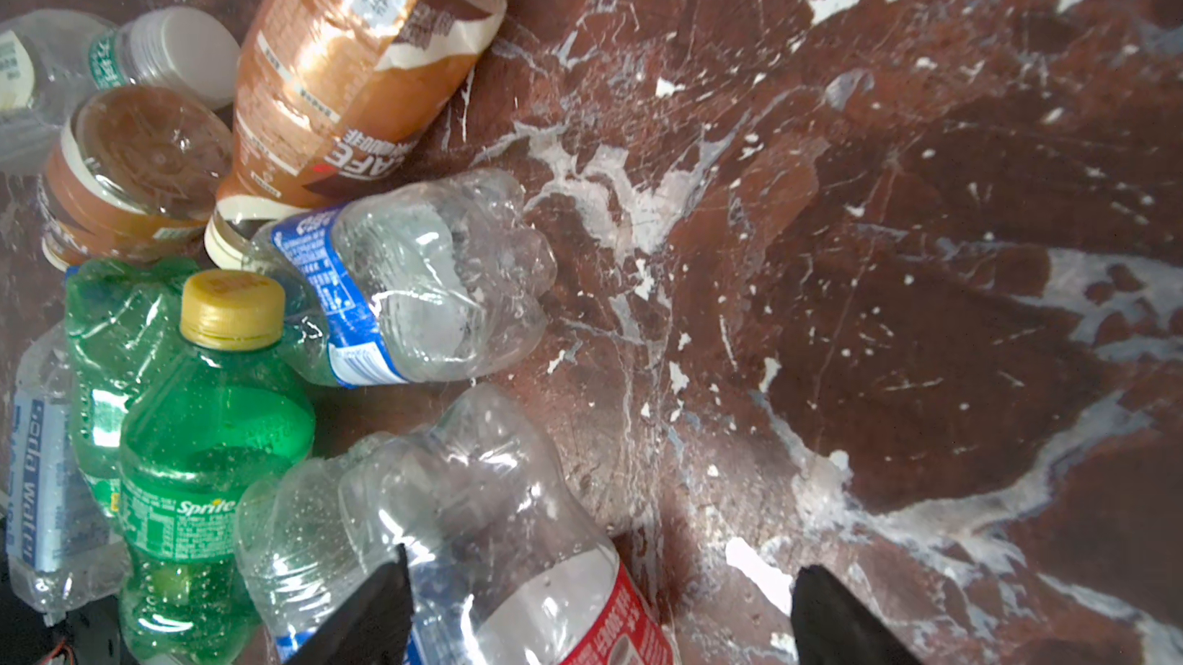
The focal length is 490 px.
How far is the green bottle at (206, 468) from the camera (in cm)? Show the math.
Physical size ≈ 15.0 cm
Opposite edges: (151, 656), (264, 277)
Apparent size = √((264 − 151)² + (656 − 277)²) = 395 px
Depth = focal length × physical size ÷ apparent size = 490 × 15.0 ÷ 395 = 18.6 cm
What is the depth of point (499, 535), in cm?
13.2
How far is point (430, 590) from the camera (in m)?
0.125
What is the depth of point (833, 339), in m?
0.139
